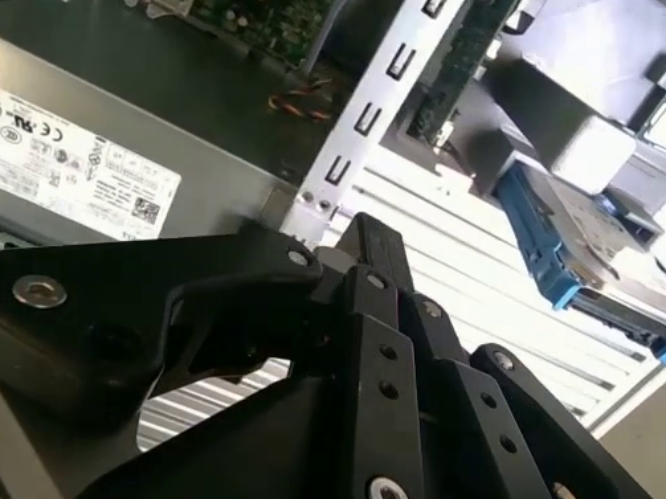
**Please report the distance between the lens and the point at column 612, row 252.
[A] 53.3 centimetres
[B] 28.3 centimetres**
B

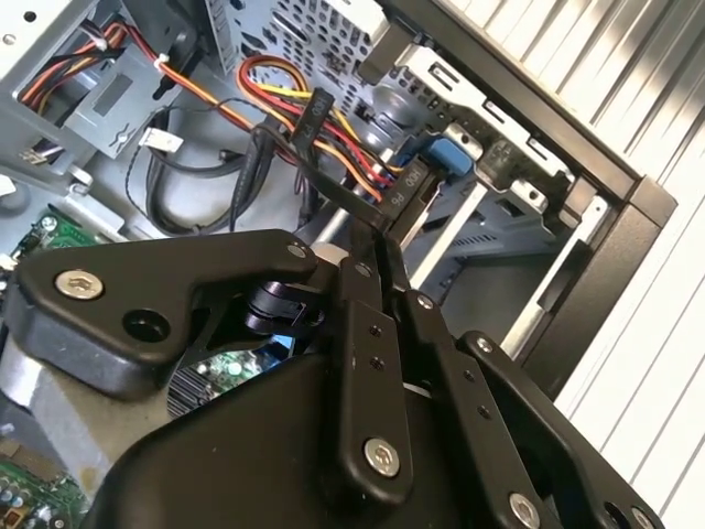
**Please report the distance between the lens and the point at column 21, row 39.
[A] 14.3 centimetres
[B] 23.8 centimetres**
A

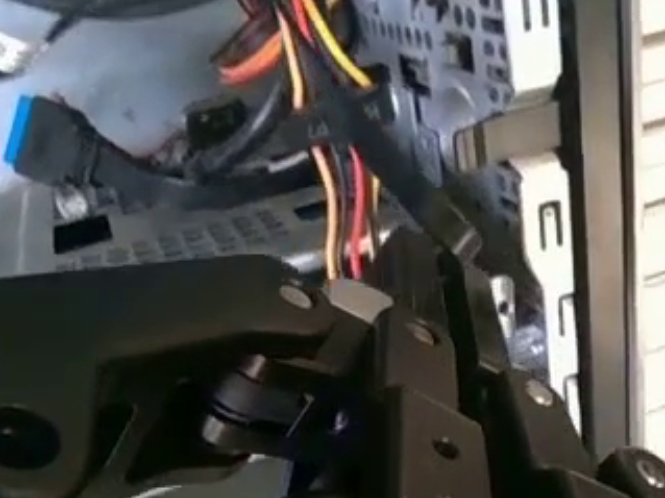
**Please report the distance between the lens and the point at column 445, row 313.
[A] 9.5 centimetres
[B] 20.8 centimetres
[C] 14.1 centimetres**
C

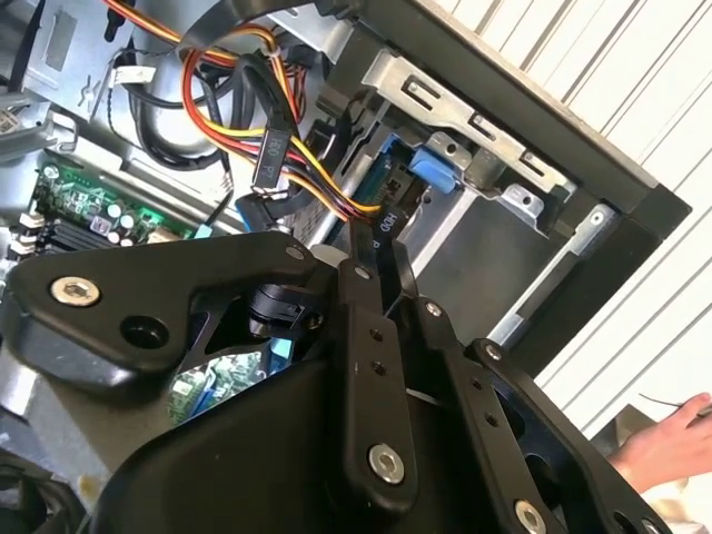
**Please report the distance between the lens and the point at column 653, row 304.
[A] 164.5 centimetres
[B] 38.8 centimetres
[C] 79.9 centimetres**
B

